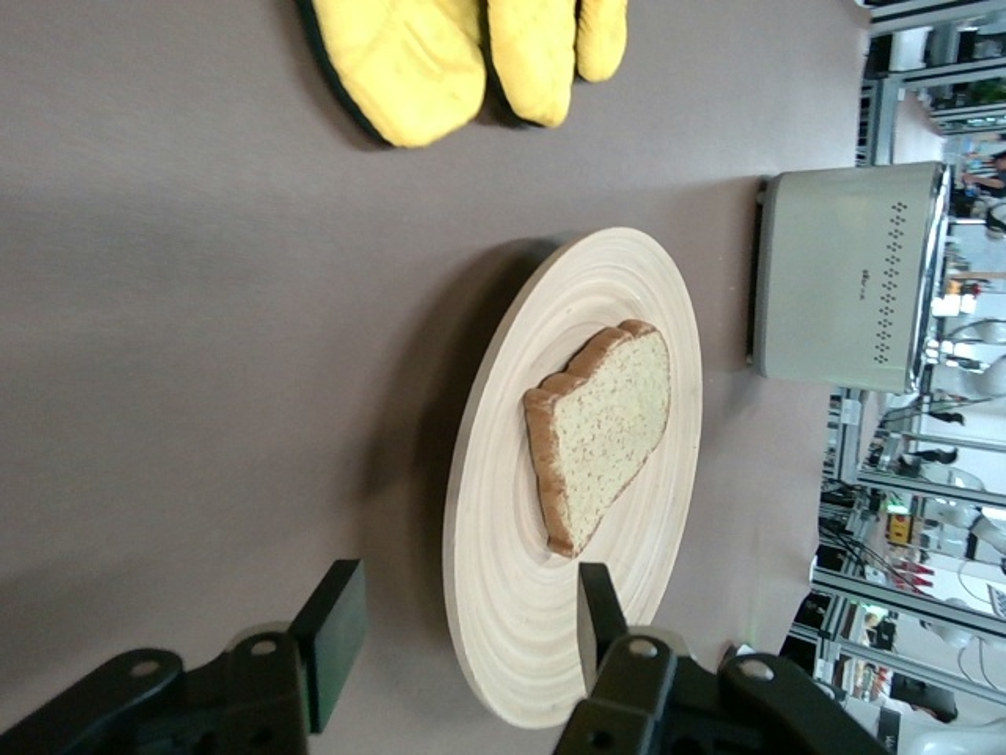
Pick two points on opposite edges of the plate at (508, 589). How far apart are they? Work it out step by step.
Physical size ≈ 28.0 cm
Edge pixels: (521, 727), (621, 229)
Size in pixels = sqrt((621 - 521)^2 + (727 - 229)^2) = 508 px
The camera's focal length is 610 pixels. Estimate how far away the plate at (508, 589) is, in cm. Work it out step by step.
Depth = focal length * physical size / size in pixels = 610 * 28.0 / 508 = 33.6 cm
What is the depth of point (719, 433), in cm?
69.7
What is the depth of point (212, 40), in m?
0.20
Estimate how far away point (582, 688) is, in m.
0.39
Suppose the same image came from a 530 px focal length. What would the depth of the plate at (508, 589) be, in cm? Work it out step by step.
Depth = focal length * physical size / size in pixels = 530 * 28.0 / 508 = 29.2 cm
